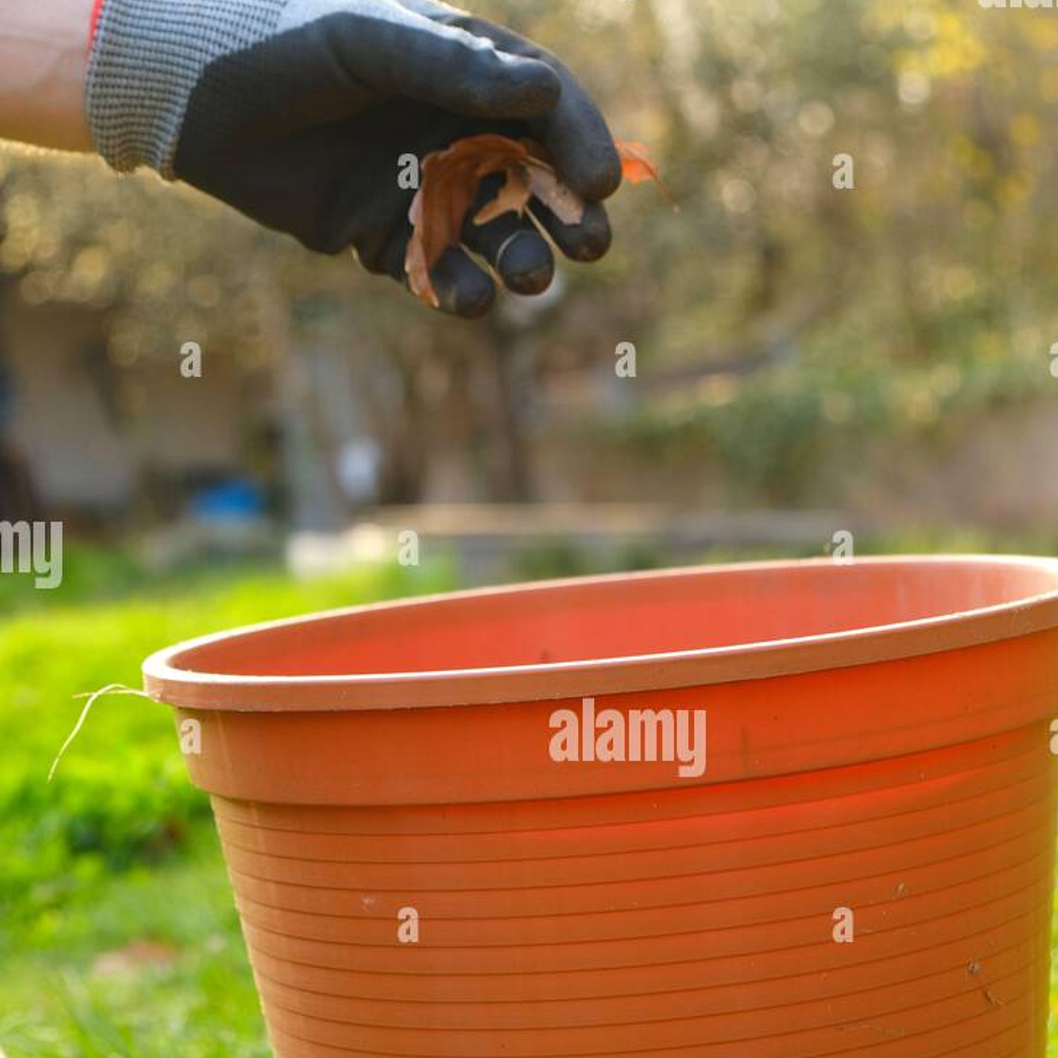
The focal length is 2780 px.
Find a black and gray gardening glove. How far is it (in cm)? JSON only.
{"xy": [336, 113], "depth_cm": 105.3}
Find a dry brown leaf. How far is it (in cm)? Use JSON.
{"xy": [512, 194], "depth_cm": 106.9}
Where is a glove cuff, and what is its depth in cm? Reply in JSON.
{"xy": [164, 51], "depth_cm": 104.9}
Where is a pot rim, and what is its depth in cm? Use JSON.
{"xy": [628, 667], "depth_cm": 92.5}
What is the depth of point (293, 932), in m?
1.021
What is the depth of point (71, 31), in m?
1.067
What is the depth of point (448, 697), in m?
0.942
